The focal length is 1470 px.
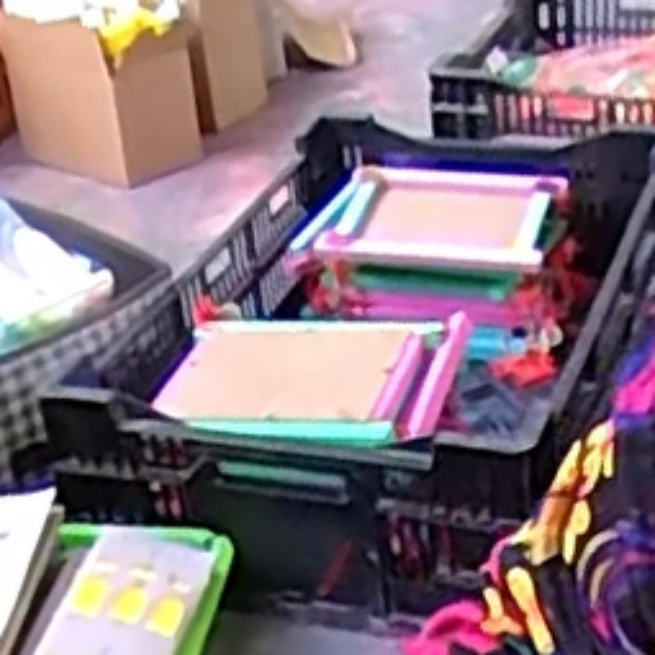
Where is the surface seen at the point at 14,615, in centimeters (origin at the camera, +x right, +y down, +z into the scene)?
(-21.5, 19.7, 101.5)

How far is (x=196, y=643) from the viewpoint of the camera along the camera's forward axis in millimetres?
1036

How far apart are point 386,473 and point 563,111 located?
2.063 feet

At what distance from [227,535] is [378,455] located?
16.0 cm

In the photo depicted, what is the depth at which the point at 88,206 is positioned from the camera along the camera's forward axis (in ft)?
6.584

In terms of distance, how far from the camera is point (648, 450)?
297mm

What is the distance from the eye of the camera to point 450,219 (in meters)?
1.485

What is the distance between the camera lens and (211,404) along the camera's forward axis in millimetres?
1189

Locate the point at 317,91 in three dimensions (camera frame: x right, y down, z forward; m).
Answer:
(-0.016, -0.375, 2.318)

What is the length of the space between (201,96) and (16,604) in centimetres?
115.8

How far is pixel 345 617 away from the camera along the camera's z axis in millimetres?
1159

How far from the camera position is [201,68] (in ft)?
6.701

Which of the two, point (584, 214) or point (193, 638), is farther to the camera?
point (584, 214)

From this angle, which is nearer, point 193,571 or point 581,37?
point 193,571

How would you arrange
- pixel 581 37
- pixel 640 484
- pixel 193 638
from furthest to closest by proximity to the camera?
1. pixel 581 37
2. pixel 193 638
3. pixel 640 484

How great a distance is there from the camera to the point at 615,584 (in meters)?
0.304

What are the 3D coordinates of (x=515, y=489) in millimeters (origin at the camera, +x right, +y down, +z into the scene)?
(132, 114, 1036)

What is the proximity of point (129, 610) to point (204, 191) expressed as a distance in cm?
98.6

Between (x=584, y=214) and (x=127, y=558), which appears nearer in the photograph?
(x=127, y=558)

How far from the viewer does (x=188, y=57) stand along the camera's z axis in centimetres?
198.5

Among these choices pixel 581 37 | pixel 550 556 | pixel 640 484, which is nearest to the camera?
pixel 640 484

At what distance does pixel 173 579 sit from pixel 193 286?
1.170ft

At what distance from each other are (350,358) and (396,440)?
0.158 m
